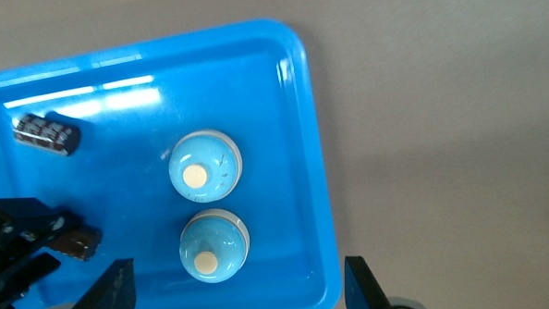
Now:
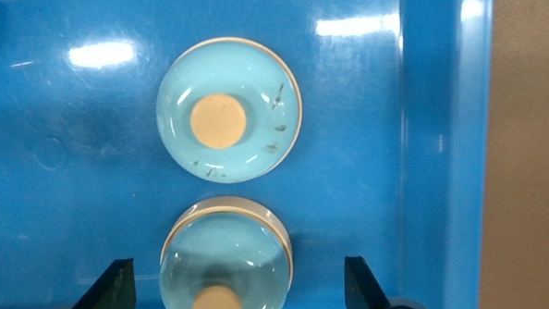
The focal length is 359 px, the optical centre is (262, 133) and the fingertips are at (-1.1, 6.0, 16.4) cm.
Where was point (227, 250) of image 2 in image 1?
[208, 234]
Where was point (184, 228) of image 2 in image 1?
[189, 226]
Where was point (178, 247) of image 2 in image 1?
[186, 234]
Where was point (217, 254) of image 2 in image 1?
[204, 237]
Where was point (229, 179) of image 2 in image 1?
[205, 201]
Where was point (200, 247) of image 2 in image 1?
[196, 233]
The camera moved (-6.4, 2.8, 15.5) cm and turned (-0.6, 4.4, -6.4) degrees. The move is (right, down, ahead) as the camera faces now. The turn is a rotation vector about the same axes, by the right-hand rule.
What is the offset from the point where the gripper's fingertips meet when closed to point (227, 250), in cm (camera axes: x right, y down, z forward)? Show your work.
Same point in image 1: (208, 234)
Lens distortion: small
Without the rotation = (208, 234) rotated by (0.6, -4.4, 6.4) degrees = (169, 223)
Parallax in x = 169 − 227 = -58 px
Pixels from centre = 169 − 262 = -93 px
Depth = (focal length × move right − pixels from centre × move ahead) / parallax = (359 × (-6.4) − (-93) × 15.5) / (-58) = (-2297.6 − (-1441.5)) / (-58) = -856.1 / (-58) = 14.8 cm
Right of the camera = (x − centre x) × depth / focal length = (227 − 262) × 14.8 / 359 = -1.4 cm
Down from the camera = (y − centre y) × depth / focal length = (250 − 133) × 14.8 / 359 = 4.8 cm
Offset = (right, down, depth) − fingertips = (-1.4, 4.8, 14.8) − (-1.1, 6.0, 16.4) = (-0.3, -1.2, -1.6) cm
Between the fingers? maybe
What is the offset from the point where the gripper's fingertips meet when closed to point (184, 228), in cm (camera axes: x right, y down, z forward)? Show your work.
Same point in image 1: (189, 226)
Lens distortion: small
Without the rotation = (189, 226) rotated by (0.6, -4.4, 6.4) degrees = (150, 213)
Parallax in x = 150 − 184 = -34 px
Pixels from centre = 150 − 262 = -112 px
Depth = (focal length × move right − pixels from centre × move ahead) / parallax = (359 × (-6.4) − (-112) × 15.5) / (-34) = (-2297.6 − (-1736)) / (-34) = -561.6 / (-34) = 16.5 cm
Right of the camera = (x − centre x) × depth / focal length = (184 − 262) × 16.5 / 359 = -3.6 cm
Down from the camera = (y − centre y) × depth / focal length = (228 − 133) × 16.5 / 359 = 4.4 cm
Offset = (right, down, depth) − fingertips = (-3.6, 4.4, 16.5) − (-1.1, 6.0, 16.4) = (-2.5, -1.6, 0.1) cm
Between the fingers? maybe
